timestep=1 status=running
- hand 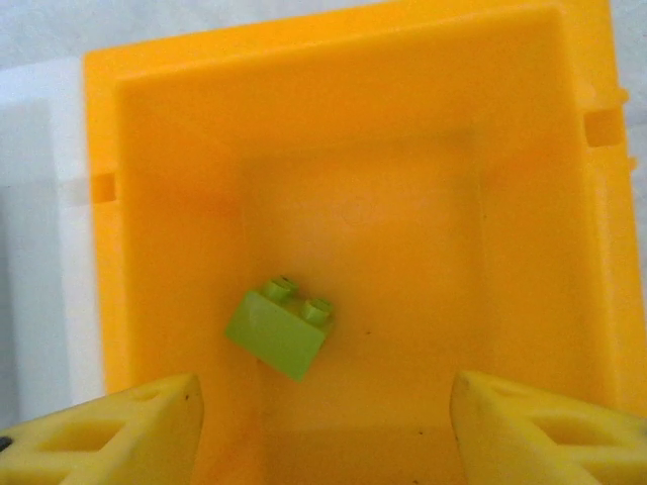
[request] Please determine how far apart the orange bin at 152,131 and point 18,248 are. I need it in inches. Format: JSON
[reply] {"answer_in": 5.3}
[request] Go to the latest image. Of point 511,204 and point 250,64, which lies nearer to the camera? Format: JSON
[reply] {"answer": "point 250,64"}
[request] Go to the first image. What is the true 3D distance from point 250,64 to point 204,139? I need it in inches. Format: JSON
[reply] {"answer_in": 1.8}
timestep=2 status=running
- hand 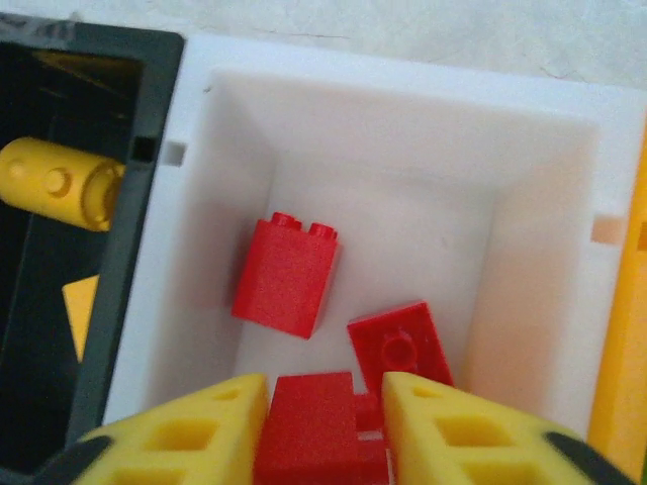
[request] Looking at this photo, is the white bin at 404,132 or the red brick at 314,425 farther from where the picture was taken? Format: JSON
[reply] {"answer": "white bin"}
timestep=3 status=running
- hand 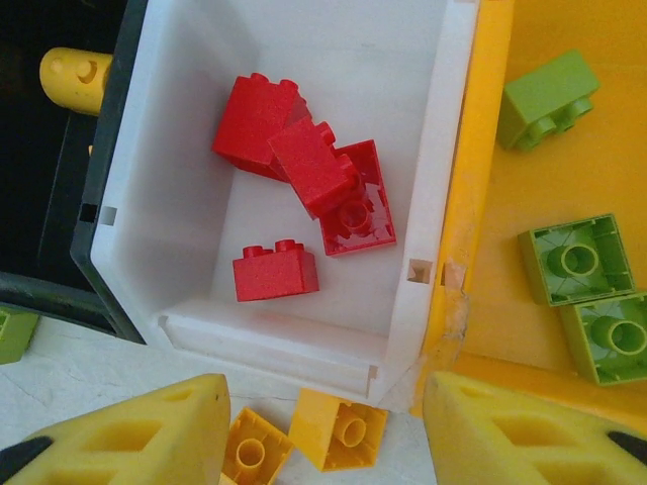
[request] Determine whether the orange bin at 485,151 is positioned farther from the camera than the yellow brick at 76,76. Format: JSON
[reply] {"answer": false}
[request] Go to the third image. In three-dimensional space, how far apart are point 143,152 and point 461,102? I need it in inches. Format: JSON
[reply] {"answer_in": 4.5}
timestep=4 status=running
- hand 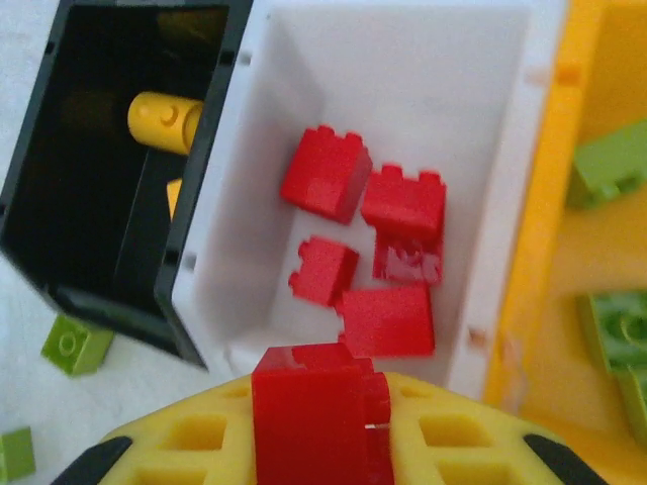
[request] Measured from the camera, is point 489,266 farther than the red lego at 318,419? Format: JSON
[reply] {"answer": true}
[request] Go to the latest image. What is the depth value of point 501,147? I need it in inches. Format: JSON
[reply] {"answer_in": 5.1}
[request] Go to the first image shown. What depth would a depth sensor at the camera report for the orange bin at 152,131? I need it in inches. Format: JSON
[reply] {"answer_in": 4.2}
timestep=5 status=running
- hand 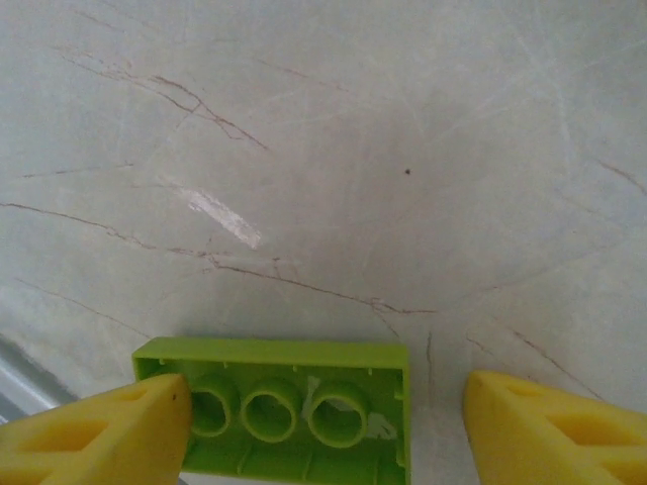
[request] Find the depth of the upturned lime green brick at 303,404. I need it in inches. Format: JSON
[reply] {"answer_in": 3.7}
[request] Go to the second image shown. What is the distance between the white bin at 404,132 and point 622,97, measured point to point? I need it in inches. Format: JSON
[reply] {"answer_in": 2.2}
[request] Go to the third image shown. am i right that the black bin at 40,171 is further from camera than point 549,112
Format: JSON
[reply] {"answer": true}
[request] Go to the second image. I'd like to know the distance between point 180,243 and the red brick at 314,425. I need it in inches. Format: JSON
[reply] {"answer_in": 2.4}
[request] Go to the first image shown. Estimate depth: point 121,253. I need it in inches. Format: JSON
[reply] {"answer_in": 3.7}
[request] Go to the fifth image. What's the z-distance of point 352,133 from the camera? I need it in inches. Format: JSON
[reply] {"answer_in": 3.4}
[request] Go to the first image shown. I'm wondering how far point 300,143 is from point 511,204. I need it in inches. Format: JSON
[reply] {"answer_in": 3.0}
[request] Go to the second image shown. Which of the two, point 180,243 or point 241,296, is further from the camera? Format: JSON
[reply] {"answer": "point 241,296"}
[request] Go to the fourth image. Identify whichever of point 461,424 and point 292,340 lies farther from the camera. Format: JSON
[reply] {"answer": "point 292,340"}
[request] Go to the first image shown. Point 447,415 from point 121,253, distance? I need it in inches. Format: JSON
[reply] {"answer_in": 5.2}
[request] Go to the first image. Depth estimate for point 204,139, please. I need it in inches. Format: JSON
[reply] {"answer_in": 5.1}
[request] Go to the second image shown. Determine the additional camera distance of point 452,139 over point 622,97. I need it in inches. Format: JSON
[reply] {"answer_in": 1.1}
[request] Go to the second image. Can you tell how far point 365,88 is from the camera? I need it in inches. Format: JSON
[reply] {"answer_in": 4.1}
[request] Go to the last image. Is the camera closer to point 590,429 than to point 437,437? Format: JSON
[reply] {"answer": true}
